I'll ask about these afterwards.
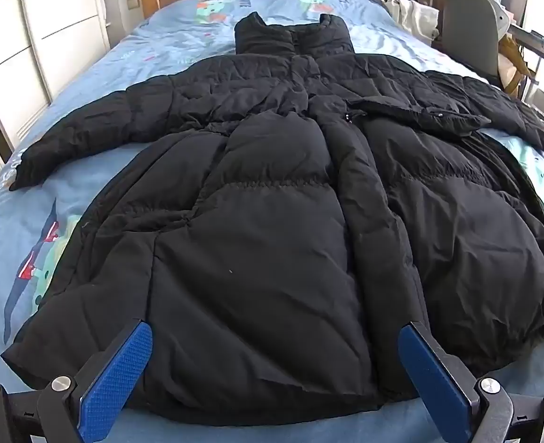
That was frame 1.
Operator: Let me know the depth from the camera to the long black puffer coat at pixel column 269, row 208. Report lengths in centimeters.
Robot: 22.9cm.
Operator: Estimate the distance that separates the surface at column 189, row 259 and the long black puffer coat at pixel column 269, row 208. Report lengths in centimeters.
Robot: 7.3cm.
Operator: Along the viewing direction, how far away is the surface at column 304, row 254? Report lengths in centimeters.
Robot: 20.0cm.
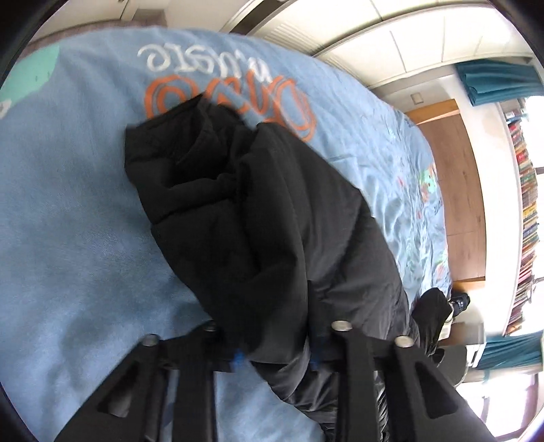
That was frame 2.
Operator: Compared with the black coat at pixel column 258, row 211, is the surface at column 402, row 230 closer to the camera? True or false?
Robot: False.
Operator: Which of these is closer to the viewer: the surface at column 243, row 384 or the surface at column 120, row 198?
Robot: The surface at column 120, row 198.
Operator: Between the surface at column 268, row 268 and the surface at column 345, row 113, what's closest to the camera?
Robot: The surface at column 268, row 268.
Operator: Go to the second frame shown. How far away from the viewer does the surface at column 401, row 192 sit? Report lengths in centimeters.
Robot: 49.1cm.
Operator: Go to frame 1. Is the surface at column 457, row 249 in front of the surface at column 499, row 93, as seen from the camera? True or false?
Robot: True.
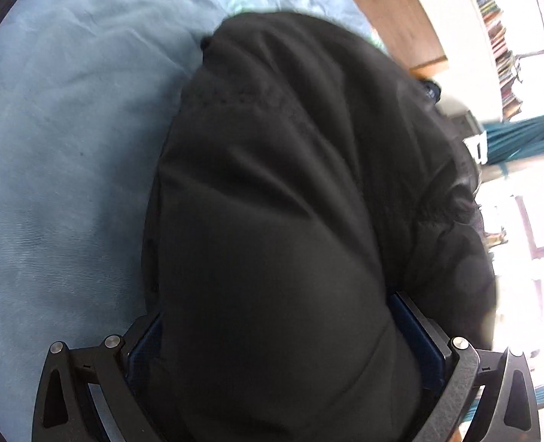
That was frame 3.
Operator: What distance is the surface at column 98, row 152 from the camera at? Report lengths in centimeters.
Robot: 8.8cm.
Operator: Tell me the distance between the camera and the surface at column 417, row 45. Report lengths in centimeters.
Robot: 95.3cm.
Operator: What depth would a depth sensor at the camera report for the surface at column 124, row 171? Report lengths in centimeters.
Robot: 9.9cm.
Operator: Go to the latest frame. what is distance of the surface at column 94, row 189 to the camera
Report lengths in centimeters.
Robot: 8.5cm.
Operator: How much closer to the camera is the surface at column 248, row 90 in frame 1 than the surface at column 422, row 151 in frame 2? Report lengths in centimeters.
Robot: 57.8cm.
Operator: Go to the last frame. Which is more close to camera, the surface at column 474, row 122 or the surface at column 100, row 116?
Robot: The surface at column 100, row 116.
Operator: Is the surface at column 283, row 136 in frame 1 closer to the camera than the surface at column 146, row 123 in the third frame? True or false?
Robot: False.
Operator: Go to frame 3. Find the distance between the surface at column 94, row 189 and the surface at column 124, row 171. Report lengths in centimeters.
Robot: 1.9cm.
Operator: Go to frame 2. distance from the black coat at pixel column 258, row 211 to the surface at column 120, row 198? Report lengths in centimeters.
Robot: 7.7cm.
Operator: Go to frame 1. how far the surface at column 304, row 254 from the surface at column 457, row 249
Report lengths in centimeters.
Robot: 12.5cm.
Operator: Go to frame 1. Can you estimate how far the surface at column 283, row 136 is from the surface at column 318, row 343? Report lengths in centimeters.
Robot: 19.7cm.
